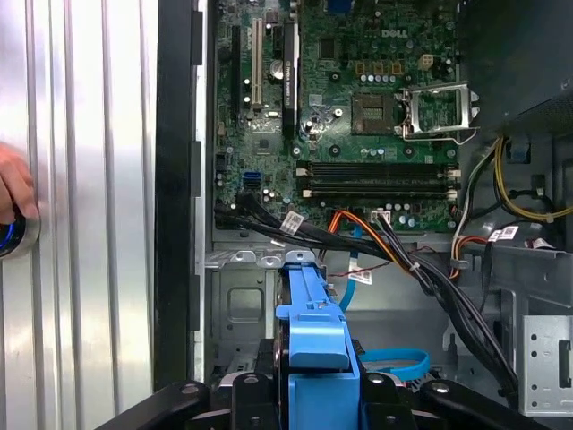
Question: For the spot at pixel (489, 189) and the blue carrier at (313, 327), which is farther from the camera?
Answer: The spot at pixel (489, 189)

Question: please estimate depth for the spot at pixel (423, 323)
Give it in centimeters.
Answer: ~37.5 cm

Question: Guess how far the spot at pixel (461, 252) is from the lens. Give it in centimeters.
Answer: ~34.3 cm

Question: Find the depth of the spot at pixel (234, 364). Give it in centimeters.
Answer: ~36.0 cm

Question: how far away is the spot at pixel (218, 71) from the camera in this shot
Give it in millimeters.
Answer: ~361 mm

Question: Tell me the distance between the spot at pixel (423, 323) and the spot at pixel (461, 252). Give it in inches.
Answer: ~3.5 in

